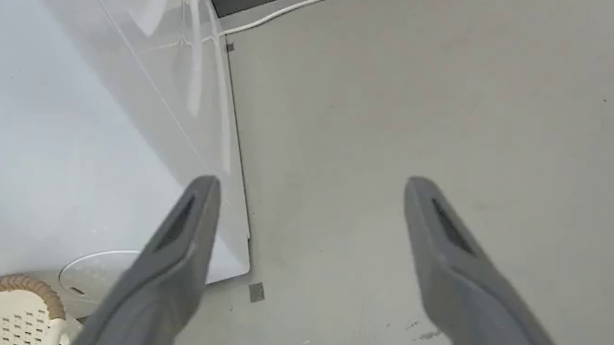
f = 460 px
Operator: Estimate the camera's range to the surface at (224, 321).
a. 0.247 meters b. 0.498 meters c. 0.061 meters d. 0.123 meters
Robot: b.
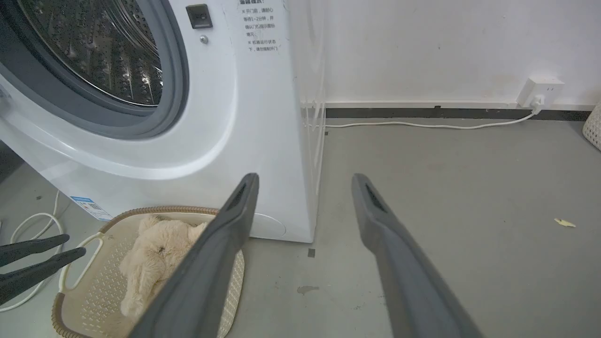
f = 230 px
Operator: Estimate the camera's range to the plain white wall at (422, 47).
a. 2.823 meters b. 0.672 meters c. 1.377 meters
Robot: b.
